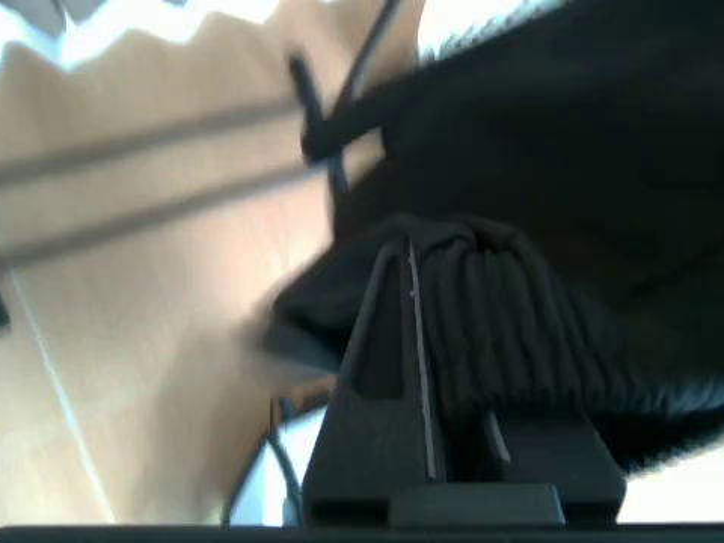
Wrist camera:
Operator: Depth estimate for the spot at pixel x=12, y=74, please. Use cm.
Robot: It's about 106.4 centimeters away.
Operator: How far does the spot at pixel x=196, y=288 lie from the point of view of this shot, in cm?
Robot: I'd say 111.4 centimeters.
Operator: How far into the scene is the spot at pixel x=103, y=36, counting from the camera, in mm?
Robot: Roughly 1119 millimeters from the viewpoint.
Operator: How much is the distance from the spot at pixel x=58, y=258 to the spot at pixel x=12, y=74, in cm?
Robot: Estimated: 39.2 centimeters.
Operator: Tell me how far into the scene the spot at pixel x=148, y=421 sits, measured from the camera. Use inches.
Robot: Estimated at 41.7 inches.
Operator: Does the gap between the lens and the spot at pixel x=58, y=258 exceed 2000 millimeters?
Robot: no
